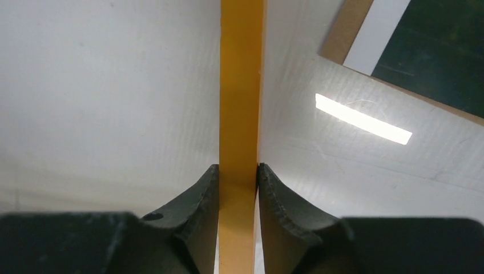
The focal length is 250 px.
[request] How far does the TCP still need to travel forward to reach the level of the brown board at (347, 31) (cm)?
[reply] 5.4 centimeters
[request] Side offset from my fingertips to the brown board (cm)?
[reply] right by 6.1 centimeters
